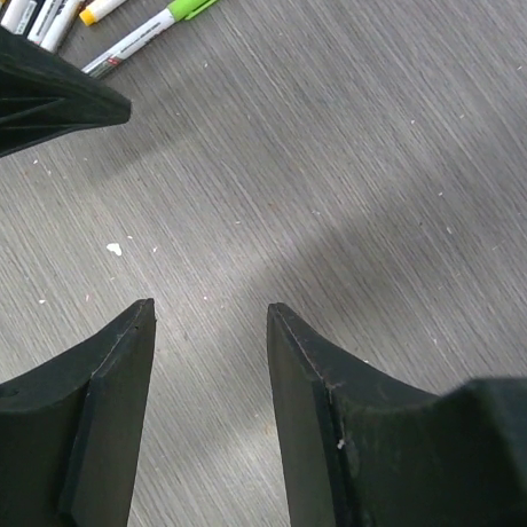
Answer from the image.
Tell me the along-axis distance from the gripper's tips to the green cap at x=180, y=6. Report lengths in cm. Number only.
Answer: 21.7
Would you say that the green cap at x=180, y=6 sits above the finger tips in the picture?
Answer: yes
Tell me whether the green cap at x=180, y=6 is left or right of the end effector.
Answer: left
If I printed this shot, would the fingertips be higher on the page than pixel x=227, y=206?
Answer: no
